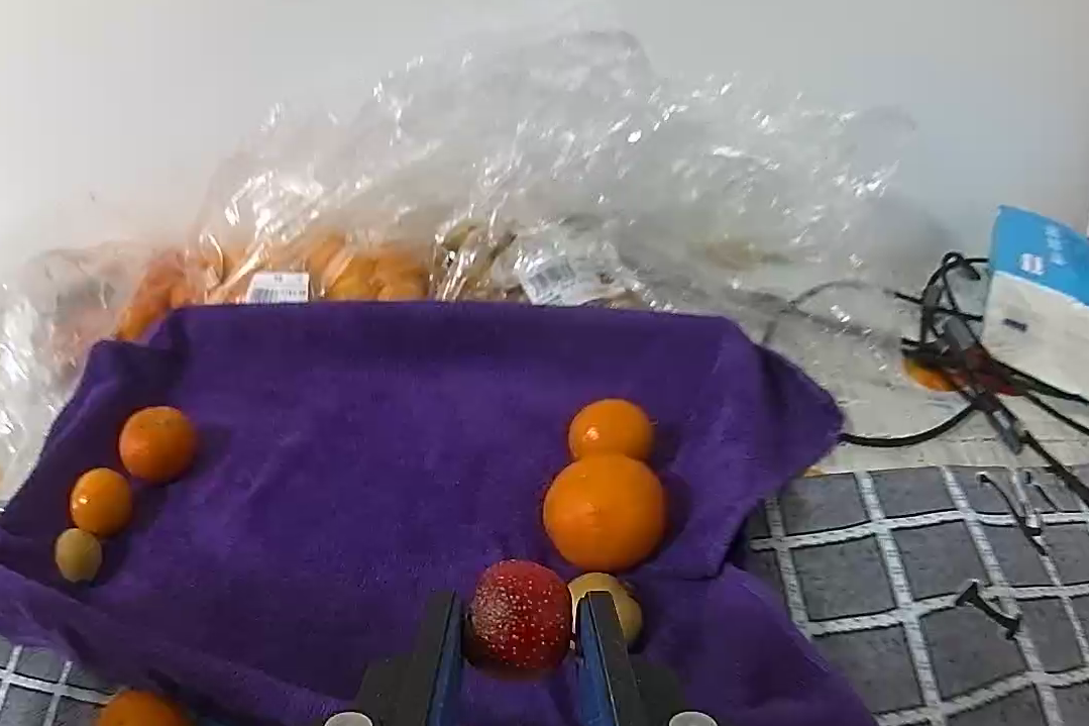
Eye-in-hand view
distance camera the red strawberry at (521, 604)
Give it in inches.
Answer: About 4.4in
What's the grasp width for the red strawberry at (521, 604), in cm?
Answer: About 1.9cm
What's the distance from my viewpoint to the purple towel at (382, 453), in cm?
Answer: About 27.5cm
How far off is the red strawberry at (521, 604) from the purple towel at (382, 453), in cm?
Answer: About 17.6cm
